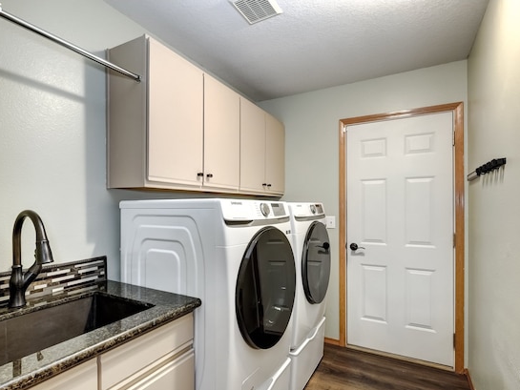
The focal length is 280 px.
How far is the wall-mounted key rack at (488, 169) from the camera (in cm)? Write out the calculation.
Endpoints: (467, 176), (506, 159)
True size: about 22.1 cm
Apparent size = sqrt((506 - 467)^2 + (176 - 159)^2) = 43 px
Depth = focal length * true size / apparent size = 280 * 22.1 / 43 = 143.9 cm
